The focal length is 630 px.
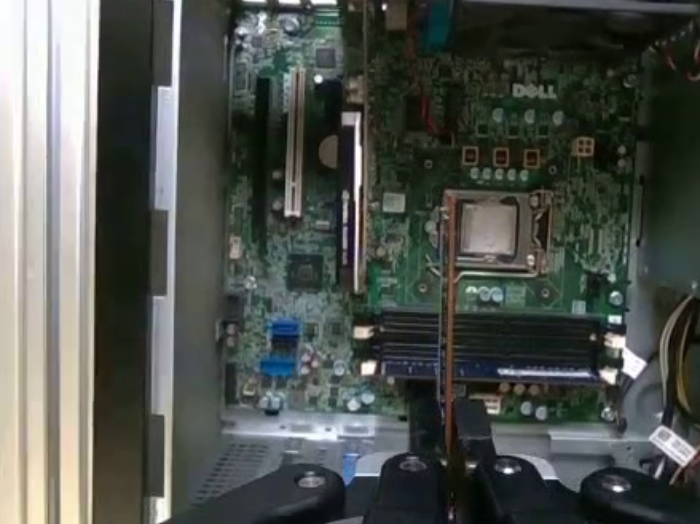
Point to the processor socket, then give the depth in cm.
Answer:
(496,233), 37.2 cm

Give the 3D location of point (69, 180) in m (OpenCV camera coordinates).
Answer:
(-0.175, -0.051, 0.404)

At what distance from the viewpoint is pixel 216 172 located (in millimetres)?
364

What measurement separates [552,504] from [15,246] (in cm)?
39.6

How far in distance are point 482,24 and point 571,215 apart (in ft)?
0.501

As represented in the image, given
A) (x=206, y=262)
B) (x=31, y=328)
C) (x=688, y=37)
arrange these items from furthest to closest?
(x=31, y=328), (x=206, y=262), (x=688, y=37)

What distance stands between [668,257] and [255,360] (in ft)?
0.818

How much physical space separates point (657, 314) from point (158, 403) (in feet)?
0.981

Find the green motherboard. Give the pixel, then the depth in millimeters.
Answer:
[410,158], 376 millimeters

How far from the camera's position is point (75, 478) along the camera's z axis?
0.428m

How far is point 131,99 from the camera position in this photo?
8.91 inches

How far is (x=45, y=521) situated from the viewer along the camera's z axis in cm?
43.3

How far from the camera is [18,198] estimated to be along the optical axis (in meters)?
0.408

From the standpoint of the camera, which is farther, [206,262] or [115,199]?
[206,262]

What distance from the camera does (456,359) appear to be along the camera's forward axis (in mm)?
375

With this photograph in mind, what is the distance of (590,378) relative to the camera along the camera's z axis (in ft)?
1.183

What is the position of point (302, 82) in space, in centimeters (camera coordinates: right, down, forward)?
(-2.7, -10.5, 36.3)

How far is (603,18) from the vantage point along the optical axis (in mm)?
245

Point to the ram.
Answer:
[448, 305]

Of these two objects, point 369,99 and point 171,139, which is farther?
point 369,99
